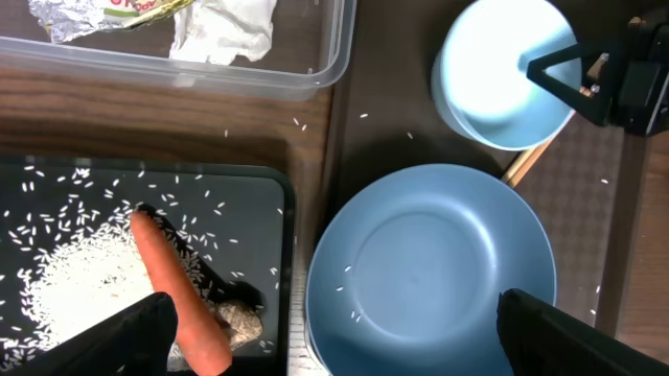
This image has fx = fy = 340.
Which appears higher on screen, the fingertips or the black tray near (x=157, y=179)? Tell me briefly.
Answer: In the camera image, the black tray near (x=157, y=179) appears higher than the fingertips.
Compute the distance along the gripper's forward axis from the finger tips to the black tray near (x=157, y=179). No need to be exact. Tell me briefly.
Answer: Close to 7 inches.
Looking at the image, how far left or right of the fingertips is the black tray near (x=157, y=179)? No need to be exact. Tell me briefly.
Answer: 6 inches to the left to line up with the black tray near (x=157, y=179).
